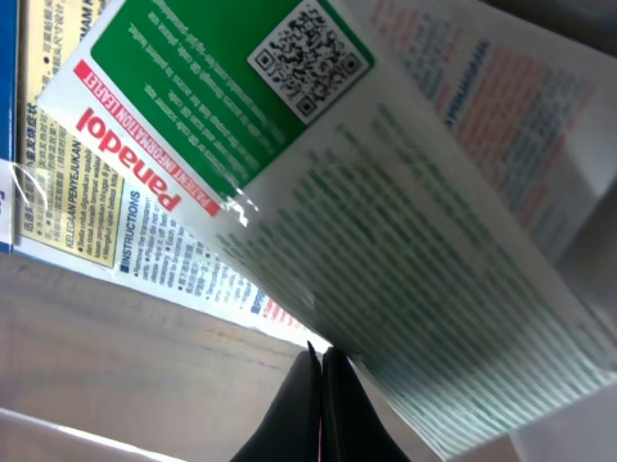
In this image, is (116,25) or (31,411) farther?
(31,411)

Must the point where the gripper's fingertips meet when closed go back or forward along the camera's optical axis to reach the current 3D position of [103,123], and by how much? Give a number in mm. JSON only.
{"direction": "back", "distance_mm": 18}

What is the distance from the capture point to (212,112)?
0.074m

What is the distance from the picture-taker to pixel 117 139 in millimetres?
78

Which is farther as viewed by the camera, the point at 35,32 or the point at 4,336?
the point at 4,336

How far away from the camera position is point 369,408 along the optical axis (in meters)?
0.067

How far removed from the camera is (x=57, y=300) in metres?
0.165

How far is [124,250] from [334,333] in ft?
0.209

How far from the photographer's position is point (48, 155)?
107mm

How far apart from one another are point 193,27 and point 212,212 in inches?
1.29

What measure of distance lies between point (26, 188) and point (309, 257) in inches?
3.15

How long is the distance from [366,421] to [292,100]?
0.175ft

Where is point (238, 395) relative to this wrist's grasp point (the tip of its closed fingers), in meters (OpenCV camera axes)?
(-0.032, 0.036, 0.083)

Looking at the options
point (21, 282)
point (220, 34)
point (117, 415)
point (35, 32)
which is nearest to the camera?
point (220, 34)

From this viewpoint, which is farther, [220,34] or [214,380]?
[214,380]

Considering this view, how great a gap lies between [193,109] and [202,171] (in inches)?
0.44

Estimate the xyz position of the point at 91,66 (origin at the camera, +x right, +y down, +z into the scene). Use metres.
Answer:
(-0.037, -0.029, 0.073)

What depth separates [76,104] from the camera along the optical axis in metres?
0.076

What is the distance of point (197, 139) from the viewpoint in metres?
0.076

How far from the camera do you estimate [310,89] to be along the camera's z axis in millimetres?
71

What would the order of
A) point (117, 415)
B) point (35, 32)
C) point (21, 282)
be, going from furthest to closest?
point (117, 415) > point (21, 282) > point (35, 32)

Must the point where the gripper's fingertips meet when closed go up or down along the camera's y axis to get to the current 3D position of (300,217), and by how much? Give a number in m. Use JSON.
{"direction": "up", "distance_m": 0.037}

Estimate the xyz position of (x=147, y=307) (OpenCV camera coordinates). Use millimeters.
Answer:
(-62, 29, 162)

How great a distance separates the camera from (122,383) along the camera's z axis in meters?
0.180

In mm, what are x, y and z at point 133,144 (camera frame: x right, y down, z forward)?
(-32, -16, 77)

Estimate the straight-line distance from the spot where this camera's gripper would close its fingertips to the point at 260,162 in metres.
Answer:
0.052

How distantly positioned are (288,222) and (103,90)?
41 mm
